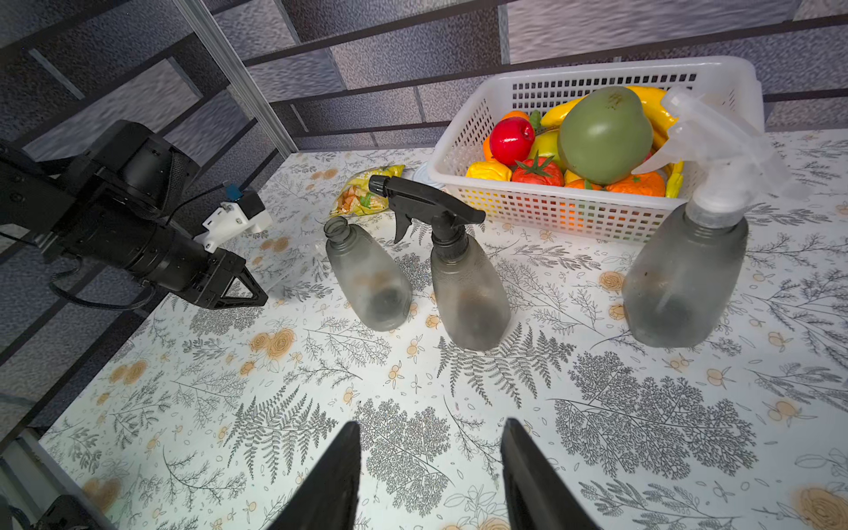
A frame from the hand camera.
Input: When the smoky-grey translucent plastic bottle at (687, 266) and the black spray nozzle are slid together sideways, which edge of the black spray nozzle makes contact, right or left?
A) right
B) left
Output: A
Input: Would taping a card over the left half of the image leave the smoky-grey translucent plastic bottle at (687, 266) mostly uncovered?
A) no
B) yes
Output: B
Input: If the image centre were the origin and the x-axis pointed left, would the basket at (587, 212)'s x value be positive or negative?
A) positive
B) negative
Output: B
